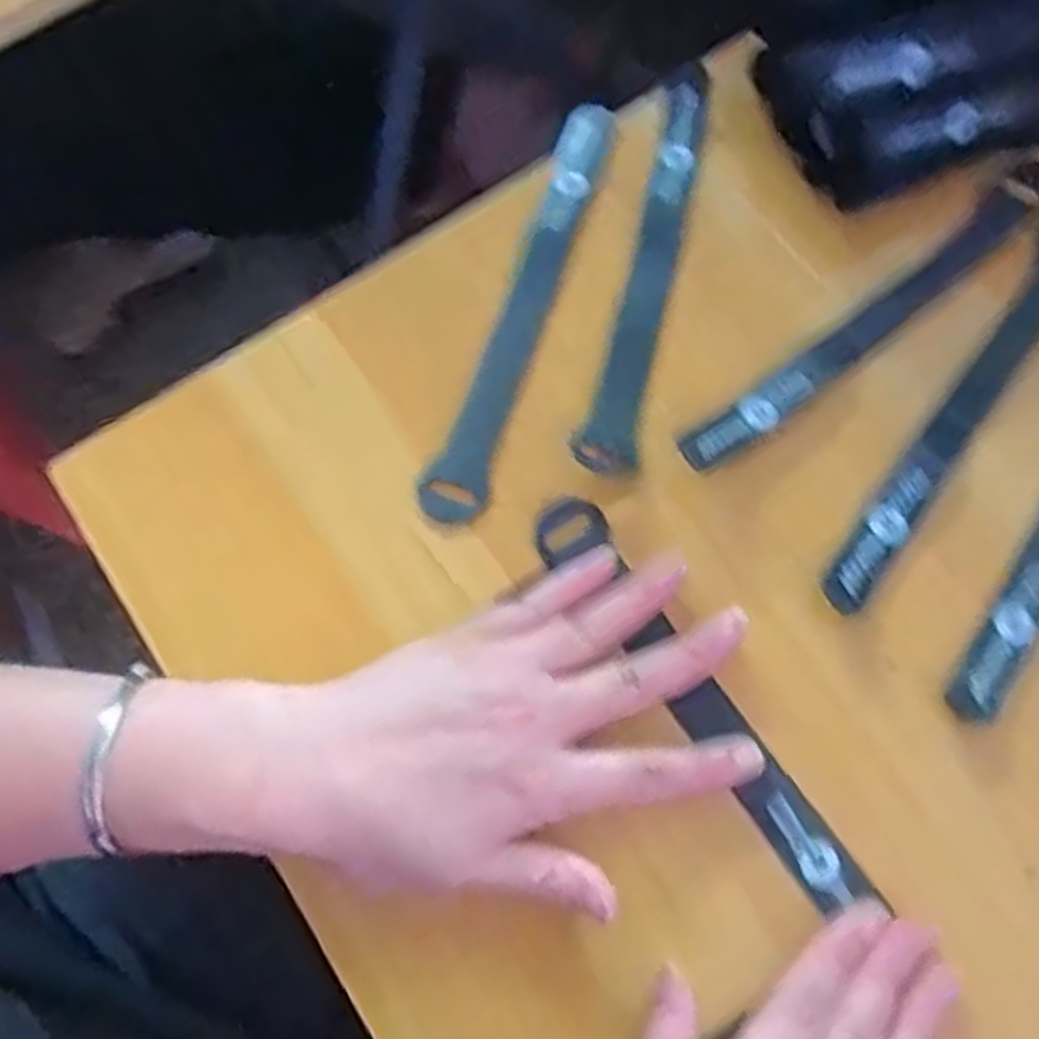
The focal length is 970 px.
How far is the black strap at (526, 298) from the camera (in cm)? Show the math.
Opposite edges: (609, 111), (438, 525)
Real size ≈ 18.0 cm
Size in the image = sqrt((609 - 438)^2 + (525 - 111)^2) = 448 px
Depth = focal length * real size / size in the image = 970 * 18.0 / 448 = 39.0 cm
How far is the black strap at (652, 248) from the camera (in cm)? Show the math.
Opposite edges: (689, 65), (603, 475)
Real size ≈ 16.9 cm
Size in the image = sqrt((689 - 603)^2 + (475 - 65)^2) = 419 px
Depth = focal length * real size / size in the image = 970 * 16.9 / 419 = 39.1 cm
